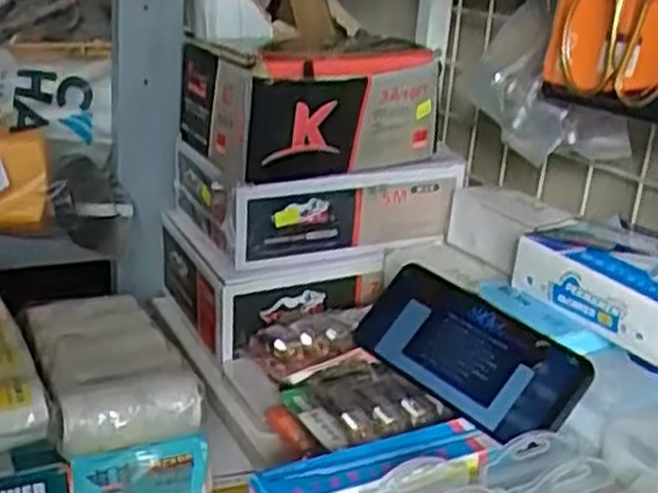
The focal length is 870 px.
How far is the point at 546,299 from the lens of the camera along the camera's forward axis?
25.16 inches

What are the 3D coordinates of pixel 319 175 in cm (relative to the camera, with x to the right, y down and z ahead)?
(-0.8, -5.9, 72.8)

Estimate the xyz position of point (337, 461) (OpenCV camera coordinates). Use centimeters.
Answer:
(0.5, 13.1, 53.5)

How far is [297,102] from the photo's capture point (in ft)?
2.23

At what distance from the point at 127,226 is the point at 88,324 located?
16.3cm

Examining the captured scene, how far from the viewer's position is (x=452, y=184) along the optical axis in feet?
2.64

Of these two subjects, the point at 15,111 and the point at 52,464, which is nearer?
the point at 52,464

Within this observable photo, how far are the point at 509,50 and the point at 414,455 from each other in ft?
1.15

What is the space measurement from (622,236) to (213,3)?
486mm

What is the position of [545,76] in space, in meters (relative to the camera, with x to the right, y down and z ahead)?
(0.161, -0.127, 0.657)

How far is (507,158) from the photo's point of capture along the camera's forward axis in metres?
0.85

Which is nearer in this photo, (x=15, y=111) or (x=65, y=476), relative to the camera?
(x=65, y=476)

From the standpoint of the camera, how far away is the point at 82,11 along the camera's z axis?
115.4 centimetres

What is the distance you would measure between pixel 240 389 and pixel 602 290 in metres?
0.31

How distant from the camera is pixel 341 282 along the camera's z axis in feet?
2.51

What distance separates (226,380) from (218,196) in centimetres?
15.6

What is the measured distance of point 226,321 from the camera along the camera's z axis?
0.73 meters

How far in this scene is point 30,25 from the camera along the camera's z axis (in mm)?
1053

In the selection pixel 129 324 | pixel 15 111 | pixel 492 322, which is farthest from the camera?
pixel 15 111

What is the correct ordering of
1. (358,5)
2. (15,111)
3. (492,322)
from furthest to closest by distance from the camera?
(358,5)
(15,111)
(492,322)

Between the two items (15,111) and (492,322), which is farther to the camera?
(15,111)

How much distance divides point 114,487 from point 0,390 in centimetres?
9.7

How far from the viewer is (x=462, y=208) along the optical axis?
2.594 feet
